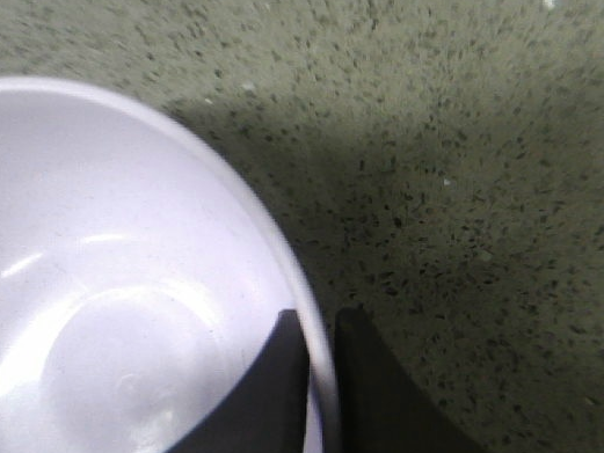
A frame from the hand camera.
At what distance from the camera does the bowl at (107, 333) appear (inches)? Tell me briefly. The range from the camera to the bowl at (107, 333) is 6.0 inches.
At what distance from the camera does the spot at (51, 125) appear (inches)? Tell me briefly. The range from the camera to the spot at (51, 125) is 5.1 inches.
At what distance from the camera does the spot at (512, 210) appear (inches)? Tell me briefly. The range from the camera to the spot at (512, 210) is 6.5 inches.
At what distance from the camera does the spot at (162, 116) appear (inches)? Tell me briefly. The range from the camera to the spot at (162, 116) is 4.7 inches.
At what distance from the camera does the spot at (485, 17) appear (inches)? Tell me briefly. The range from the camera to the spot at (485, 17) is 7.1 inches.
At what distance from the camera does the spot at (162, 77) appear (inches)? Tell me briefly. The range from the camera to the spot at (162, 77) is 7.5 inches.
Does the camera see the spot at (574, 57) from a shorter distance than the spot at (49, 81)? no
